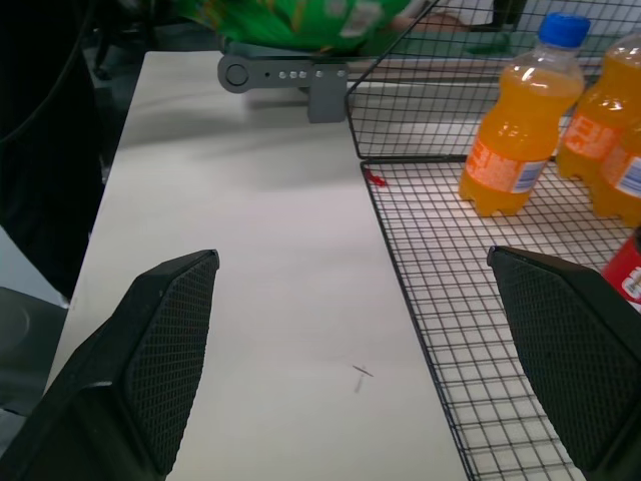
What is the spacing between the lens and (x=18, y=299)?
348 mm

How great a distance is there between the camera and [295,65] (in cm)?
40.8

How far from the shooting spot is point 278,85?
0.417 metres

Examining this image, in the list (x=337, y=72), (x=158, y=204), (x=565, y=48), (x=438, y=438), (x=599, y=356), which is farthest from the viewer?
(x=337, y=72)

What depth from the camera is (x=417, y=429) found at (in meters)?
0.221

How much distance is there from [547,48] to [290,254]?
231 mm

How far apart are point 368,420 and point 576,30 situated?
0.286 meters

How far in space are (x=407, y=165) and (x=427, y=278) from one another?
0.153 m

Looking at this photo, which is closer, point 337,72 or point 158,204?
point 158,204

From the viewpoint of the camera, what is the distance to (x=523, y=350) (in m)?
0.087

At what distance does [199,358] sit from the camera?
0.279 feet

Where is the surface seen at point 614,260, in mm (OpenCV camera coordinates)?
(168, 12, 220)

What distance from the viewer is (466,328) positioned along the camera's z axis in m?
0.273

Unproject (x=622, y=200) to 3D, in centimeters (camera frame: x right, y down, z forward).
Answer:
(27.1, -3.4, 34.7)

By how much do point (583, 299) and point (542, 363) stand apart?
18mm

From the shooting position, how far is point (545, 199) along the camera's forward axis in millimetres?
384

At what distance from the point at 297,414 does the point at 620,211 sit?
1.112 ft

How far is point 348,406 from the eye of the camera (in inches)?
8.96

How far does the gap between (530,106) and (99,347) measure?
1.041ft

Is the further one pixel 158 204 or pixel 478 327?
pixel 158 204

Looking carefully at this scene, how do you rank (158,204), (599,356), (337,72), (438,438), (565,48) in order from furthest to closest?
1. (337,72)
2. (158,204)
3. (565,48)
4. (438,438)
5. (599,356)

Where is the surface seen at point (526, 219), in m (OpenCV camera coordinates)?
(0.193, -0.018, 0.362)
